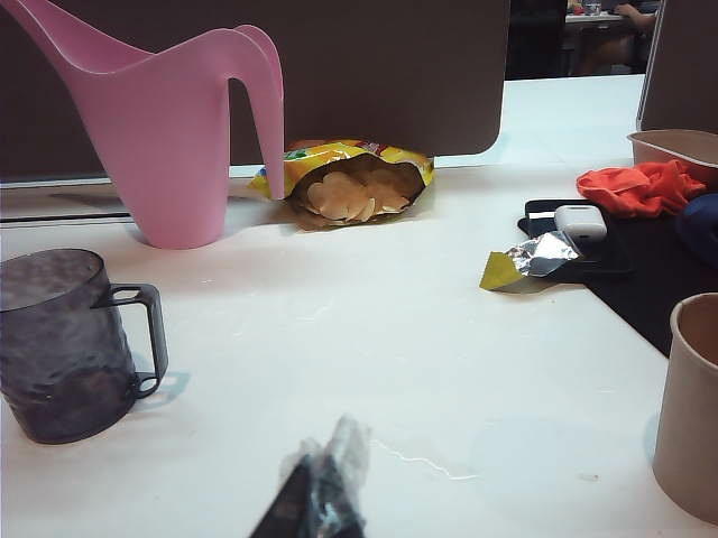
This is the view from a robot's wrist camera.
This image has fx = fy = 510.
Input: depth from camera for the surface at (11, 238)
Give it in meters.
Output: 0.600 meters
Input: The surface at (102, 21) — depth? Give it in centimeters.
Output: 64.0 centimeters
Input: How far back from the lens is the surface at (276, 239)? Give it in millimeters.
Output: 565 millimeters
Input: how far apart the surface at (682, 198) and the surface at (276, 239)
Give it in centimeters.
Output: 44.2 centimeters
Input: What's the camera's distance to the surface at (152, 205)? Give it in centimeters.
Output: 52.1 centimeters
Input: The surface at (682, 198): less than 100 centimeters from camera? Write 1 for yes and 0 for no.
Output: 1
